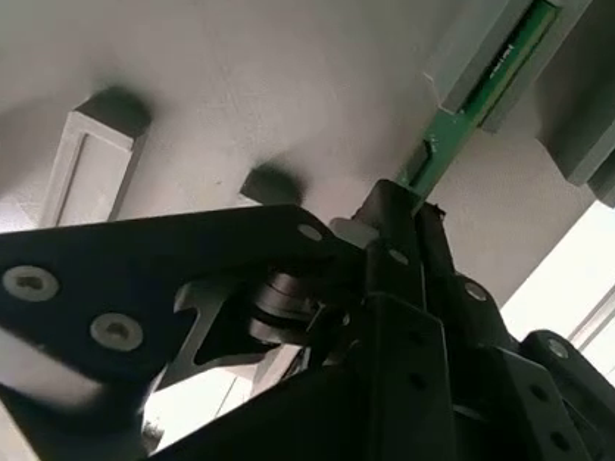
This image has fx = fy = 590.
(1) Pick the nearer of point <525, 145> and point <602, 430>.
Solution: Point <602, 430>
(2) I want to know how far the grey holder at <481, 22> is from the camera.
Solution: 5.1 in
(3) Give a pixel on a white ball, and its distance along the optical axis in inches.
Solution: Not in frame
